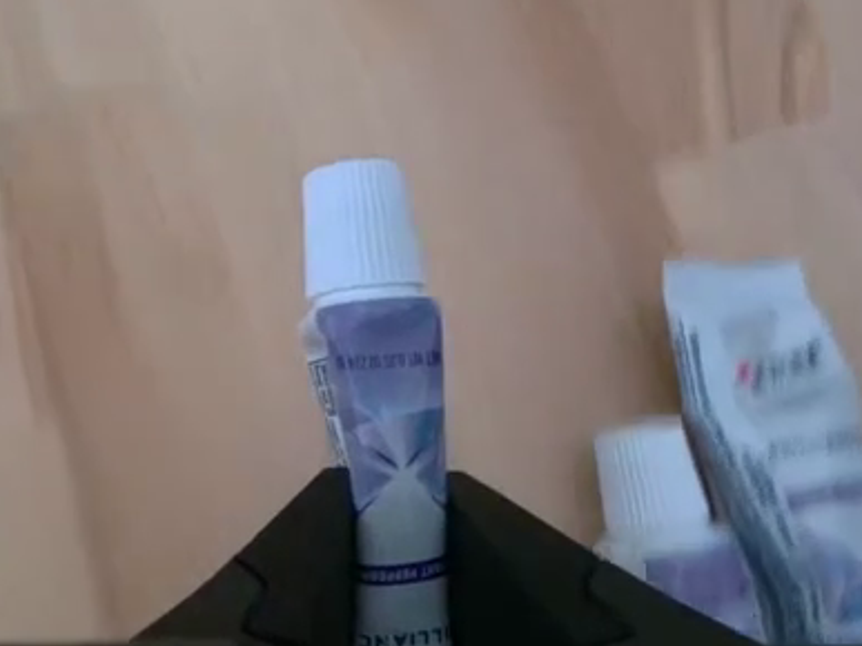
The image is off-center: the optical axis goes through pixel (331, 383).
- How is the small white-capped toothpaste tube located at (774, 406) positioned relative to the camera? Give its x, y, z in metres, where the axes are x forward, y left, z up.
= (0.126, -0.078, -0.004)
